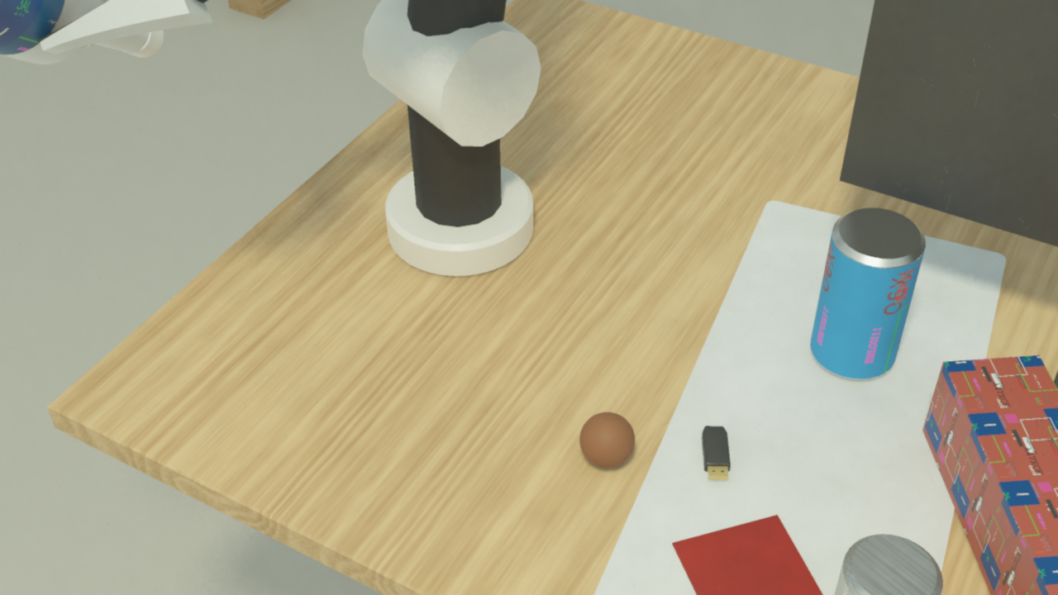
The real-world distance between the plug located at 716,452 and the can located at 866,292 is approximately 157 mm.
distance from the ball located at 607,440 to the spot at 125,347 is roughly 399 mm
From the lens, the spot at 235,49 is about 2822 mm away.
